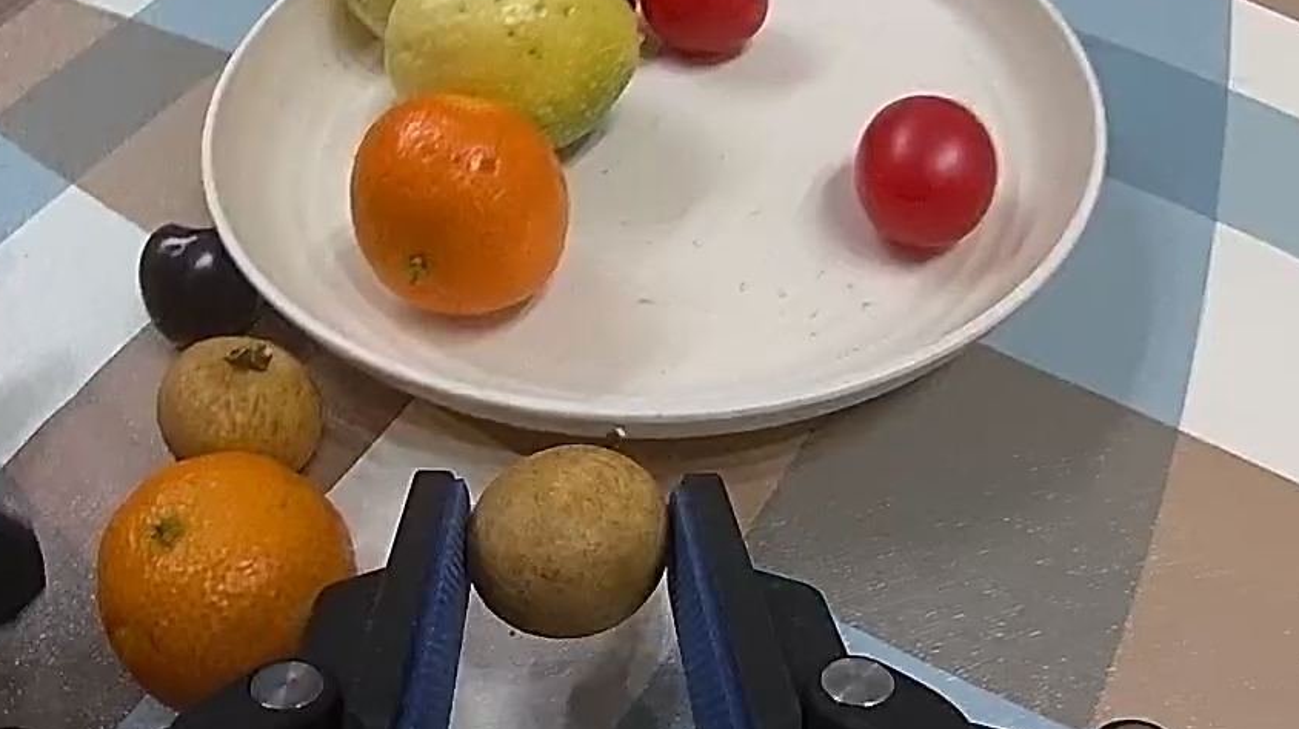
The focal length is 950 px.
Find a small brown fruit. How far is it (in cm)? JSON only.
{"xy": [565, 539], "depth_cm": 10.5}
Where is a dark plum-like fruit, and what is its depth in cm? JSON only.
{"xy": [199, 280], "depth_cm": 17.2}
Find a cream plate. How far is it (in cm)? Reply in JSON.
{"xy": [1011, 289], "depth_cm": 14.5}
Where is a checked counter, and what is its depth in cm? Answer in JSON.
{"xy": [1290, 414], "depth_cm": 14.5}
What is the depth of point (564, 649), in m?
0.14
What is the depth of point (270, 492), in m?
0.12
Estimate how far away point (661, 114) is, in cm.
21.5
